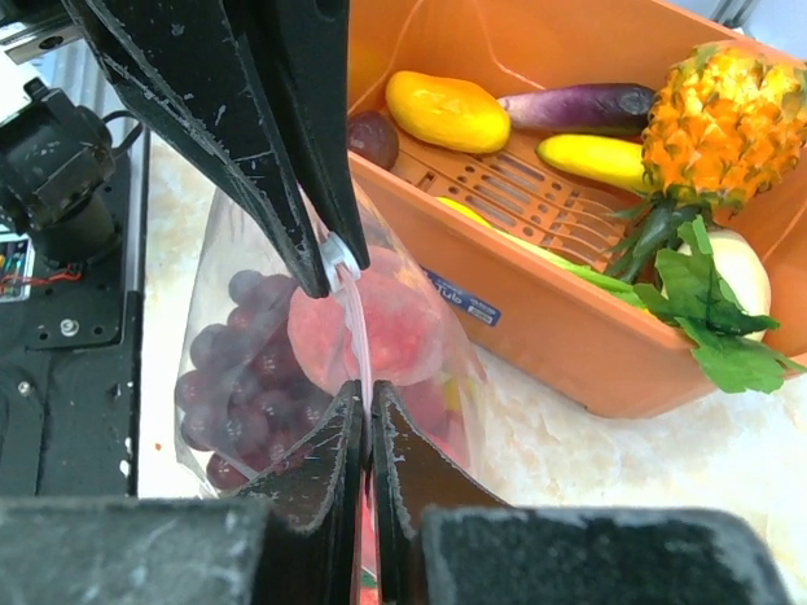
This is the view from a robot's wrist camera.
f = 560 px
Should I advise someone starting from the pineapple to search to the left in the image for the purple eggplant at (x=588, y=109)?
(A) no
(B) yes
B
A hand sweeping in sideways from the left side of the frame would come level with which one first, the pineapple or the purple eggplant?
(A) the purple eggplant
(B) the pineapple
A
